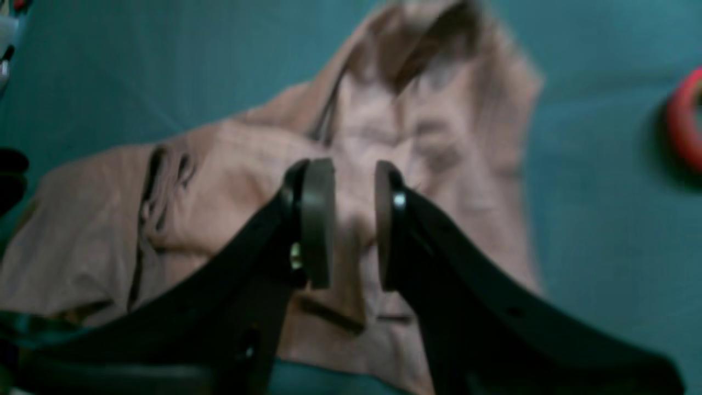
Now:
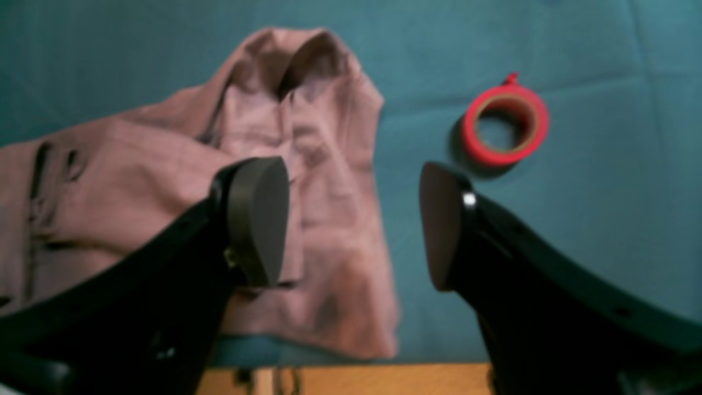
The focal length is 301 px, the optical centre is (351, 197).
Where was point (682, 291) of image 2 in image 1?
out of view
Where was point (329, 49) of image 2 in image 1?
[468, 23]
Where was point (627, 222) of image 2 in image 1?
out of view
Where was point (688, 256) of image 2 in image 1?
out of view
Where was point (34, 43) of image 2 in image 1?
[157, 55]
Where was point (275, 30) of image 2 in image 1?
[404, 3]
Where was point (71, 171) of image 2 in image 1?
[182, 176]
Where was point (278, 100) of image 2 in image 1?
[396, 91]
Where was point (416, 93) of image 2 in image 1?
[588, 72]
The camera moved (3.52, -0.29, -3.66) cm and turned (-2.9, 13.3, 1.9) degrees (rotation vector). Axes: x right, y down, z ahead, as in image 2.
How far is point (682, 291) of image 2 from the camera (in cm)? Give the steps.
In image 1: out of view, so can't triangulate
Depth ≈ 17.2 cm
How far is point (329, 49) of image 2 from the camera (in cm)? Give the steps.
In image 1: (468, 23)
Lens distortion: small
Without the rotation = (468, 23) rotated by (2.9, -13.3, -1.9) degrees = (390, 10)
Shift in x = 390 - 329 = 61 px
Pixels from centre = 390 - 351 = 39 px
Depth = (focal length * move right - pixels from centre * move ahead) / shift = (301 * 3.52 - 39 * (-3.66)) / 61 = (1059.52 - (-142.74)) / 61 = 1202.26 / 61 = 19.7 cm
